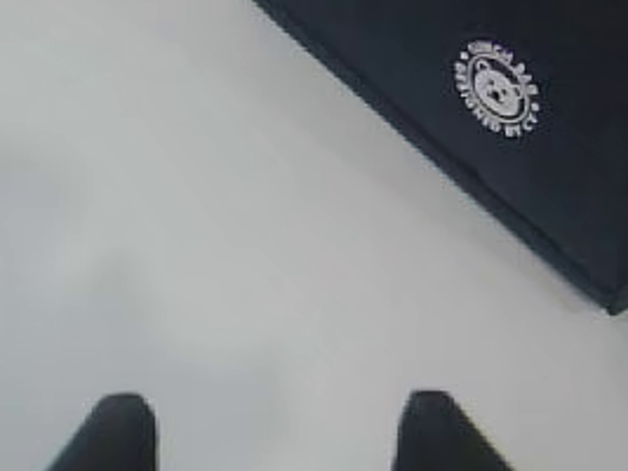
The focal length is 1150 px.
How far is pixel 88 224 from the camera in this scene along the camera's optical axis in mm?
373

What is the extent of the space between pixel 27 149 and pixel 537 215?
0.171 meters

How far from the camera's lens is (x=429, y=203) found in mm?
384

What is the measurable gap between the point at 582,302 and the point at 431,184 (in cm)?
6.2

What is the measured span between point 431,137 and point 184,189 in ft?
0.281

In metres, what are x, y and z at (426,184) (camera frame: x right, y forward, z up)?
(0.038, 0.389, 0.017)

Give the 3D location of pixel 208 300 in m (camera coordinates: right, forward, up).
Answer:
(-0.033, 0.359, -0.020)

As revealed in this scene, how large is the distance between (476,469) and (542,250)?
28.0cm

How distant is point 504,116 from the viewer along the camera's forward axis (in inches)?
14.16

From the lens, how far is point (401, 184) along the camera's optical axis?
388 mm

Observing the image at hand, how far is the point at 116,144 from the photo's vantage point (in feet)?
1.286

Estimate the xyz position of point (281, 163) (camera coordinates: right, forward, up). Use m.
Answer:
(-0.011, 0.390, 0.024)

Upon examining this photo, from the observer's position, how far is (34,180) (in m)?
0.382

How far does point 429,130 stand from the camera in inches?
15.47

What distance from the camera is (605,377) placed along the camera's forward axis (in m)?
0.351

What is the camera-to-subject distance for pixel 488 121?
14.48 inches

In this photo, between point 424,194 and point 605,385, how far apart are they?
8.4 cm

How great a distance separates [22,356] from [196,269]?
6.0 centimetres
